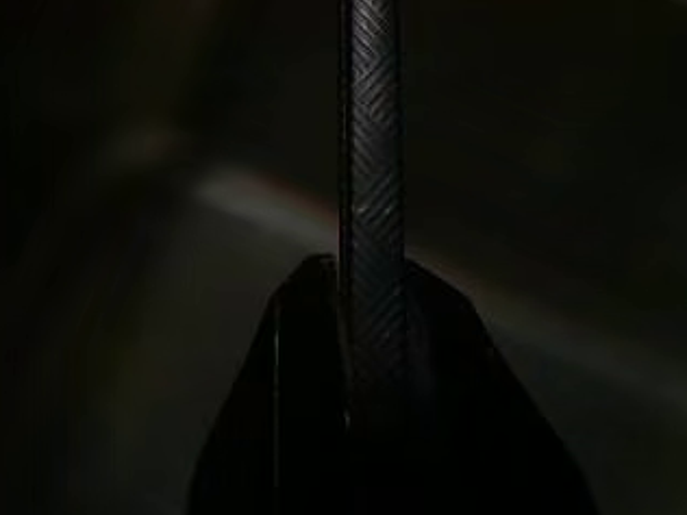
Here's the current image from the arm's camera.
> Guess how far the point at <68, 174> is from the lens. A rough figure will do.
Around 0.35 meters
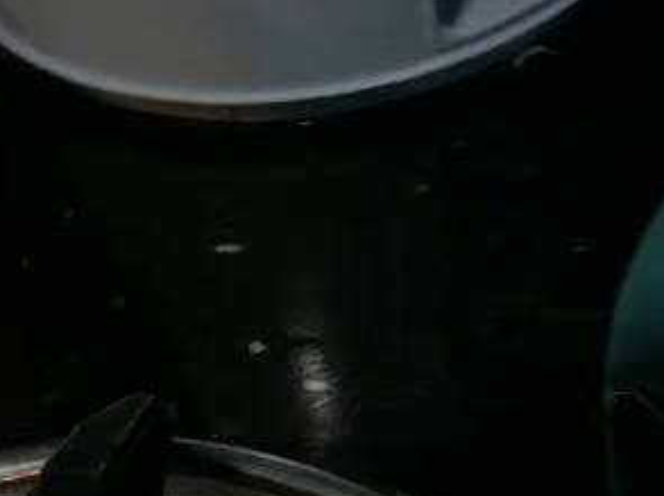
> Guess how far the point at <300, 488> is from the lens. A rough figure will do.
Around 0.13 meters
